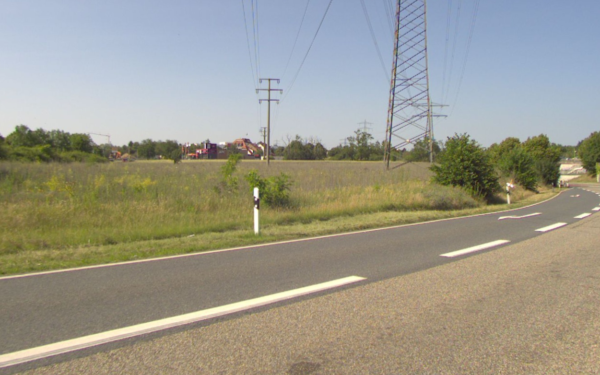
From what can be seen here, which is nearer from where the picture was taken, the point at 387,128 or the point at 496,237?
the point at 496,237

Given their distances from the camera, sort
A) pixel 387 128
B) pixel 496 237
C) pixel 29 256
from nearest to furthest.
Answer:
1. pixel 29 256
2. pixel 496 237
3. pixel 387 128

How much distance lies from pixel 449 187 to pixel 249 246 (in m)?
20.6

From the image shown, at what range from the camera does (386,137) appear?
2543 inches

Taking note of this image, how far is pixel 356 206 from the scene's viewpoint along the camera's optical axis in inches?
675

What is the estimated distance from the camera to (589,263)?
329 inches

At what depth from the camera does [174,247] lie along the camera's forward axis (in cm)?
931

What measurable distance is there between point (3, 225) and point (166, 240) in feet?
13.6

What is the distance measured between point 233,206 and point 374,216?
4765 millimetres

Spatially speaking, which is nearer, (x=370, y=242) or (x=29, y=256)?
(x=29, y=256)

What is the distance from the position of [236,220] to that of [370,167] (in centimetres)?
3291

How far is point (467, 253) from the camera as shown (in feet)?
30.0

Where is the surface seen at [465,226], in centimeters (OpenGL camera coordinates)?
(482, -107, -1419)

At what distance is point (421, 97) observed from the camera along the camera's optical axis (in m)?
68.3

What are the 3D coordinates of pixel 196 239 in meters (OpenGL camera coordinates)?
(-2.32, -1.11, -10.58)

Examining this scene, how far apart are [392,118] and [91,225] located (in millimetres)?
62495

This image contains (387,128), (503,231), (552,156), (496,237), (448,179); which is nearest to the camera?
(496,237)

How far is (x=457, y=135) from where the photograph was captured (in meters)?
31.4

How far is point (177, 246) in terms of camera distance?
9.28 meters

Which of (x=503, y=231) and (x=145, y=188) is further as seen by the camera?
(x=145, y=188)

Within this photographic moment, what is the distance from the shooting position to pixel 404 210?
737 inches

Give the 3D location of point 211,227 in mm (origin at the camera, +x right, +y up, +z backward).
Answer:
(-2287, -989, -12255)

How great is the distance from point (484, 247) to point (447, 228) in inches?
134
